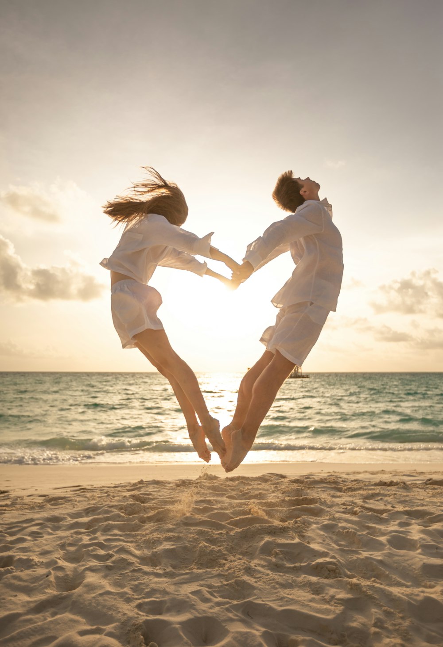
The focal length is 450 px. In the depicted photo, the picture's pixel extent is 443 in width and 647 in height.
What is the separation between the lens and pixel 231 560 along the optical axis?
2912mm

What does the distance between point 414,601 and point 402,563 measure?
492mm

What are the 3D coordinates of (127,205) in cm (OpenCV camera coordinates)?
(-79, -98, 375)

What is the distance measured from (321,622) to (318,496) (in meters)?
2.31

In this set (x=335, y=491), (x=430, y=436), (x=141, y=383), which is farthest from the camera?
(x=141, y=383)

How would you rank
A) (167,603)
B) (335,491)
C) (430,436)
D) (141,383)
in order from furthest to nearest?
(141,383), (430,436), (335,491), (167,603)

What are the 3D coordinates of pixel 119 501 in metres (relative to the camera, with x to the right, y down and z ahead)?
(-1.02, 1.79, 4.51)

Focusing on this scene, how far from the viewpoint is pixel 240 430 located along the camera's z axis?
3.44m

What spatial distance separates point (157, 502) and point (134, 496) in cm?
40

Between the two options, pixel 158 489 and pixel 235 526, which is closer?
pixel 235 526

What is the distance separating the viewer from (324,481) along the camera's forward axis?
541cm

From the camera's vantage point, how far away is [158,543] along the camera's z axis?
3236mm

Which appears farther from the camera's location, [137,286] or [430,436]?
[430,436]

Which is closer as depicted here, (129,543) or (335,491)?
(129,543)

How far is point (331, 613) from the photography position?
2307 mm

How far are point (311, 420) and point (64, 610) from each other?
1565 cm

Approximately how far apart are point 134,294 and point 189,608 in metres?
2.10

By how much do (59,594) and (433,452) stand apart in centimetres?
1005

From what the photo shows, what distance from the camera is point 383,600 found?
2.46m

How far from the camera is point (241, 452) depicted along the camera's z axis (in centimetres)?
336

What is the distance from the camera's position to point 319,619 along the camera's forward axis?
7.38 ft

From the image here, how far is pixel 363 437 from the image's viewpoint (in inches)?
531

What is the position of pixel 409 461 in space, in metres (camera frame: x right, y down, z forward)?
(3.91, 2.87, 9.37)
